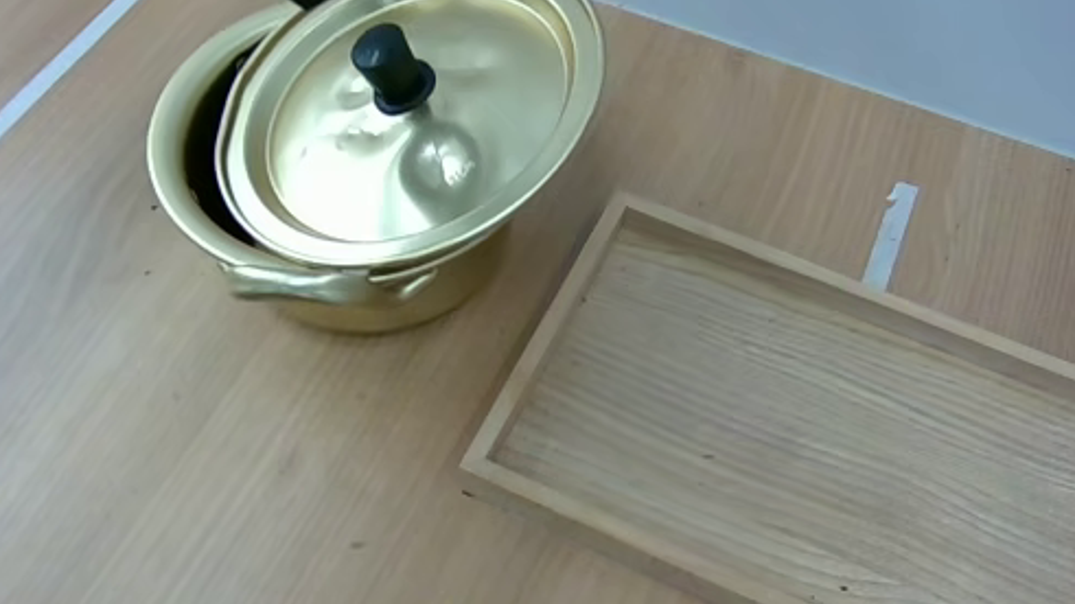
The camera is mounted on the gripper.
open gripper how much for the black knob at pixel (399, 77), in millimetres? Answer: 21 mm
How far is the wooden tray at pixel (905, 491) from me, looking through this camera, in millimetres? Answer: 355 mm
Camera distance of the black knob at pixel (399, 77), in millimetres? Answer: 332 mm
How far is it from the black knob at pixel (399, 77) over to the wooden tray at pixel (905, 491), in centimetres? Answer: 26.6 cm
